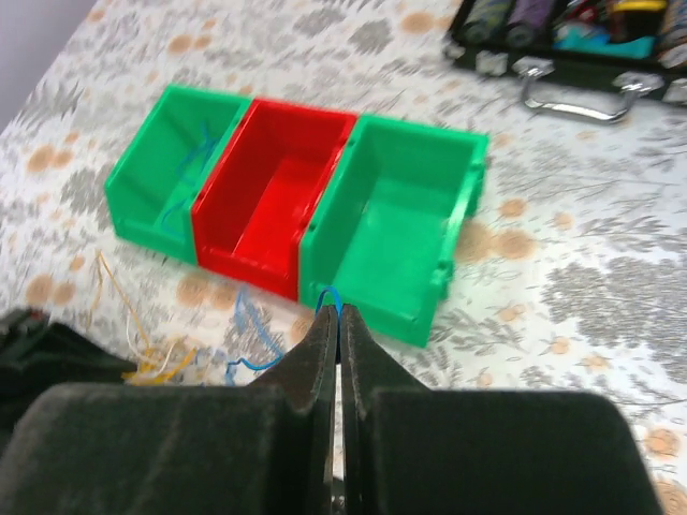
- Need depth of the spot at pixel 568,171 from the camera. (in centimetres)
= 40.5
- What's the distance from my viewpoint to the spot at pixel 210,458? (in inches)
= 1.2
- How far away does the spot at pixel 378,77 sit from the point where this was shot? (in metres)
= 0.511
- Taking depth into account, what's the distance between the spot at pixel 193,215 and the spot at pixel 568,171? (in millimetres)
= 361
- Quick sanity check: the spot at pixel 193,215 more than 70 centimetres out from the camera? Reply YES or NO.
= NO
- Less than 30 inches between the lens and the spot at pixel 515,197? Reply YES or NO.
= YES
